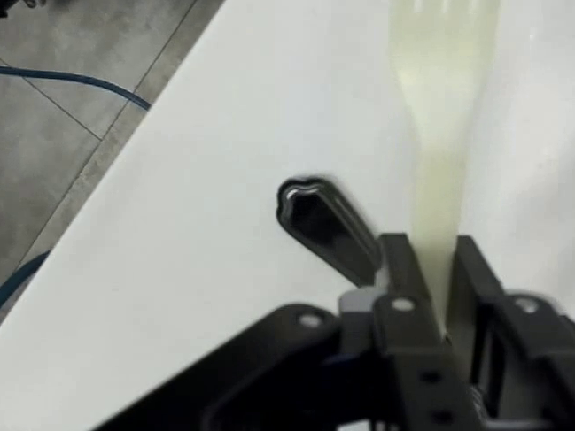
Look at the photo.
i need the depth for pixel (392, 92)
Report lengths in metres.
Maybe 0.208 metres.
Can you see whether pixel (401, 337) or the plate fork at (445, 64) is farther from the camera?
My answer is the plate fork at (445, 64).
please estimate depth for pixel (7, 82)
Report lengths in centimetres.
The camera is 121.9 centimetres from pixel (7, 82).
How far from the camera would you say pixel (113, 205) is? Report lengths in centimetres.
The camera is 24.4 centimetres from pixel (113, 205).
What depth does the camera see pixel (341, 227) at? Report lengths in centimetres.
Estimated at 22.4 centimetres.
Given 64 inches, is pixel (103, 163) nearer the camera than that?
yes
